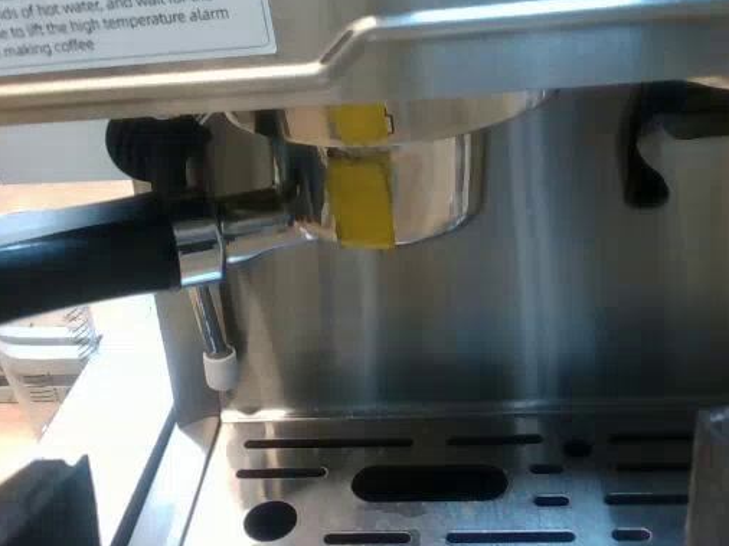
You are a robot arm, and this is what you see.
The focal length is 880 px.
the slotted drip tray at pixel (479,516) depth from viewpoint:
29.9cm
further back: the holder at pixel (443,190) or the espresso machine at pixel (525,298):
the espresso machine
the spot at (283,352) distance from the steam wand at pixel (209,320):
3.3cm
which farther the spot at (188,391) vs the spot at (229,539):
the spot at (188,391)
lens-to-spot at (562,22) distance:
16.4cm
measured depth of the steam wand at pixel (209,320):
33.0cm
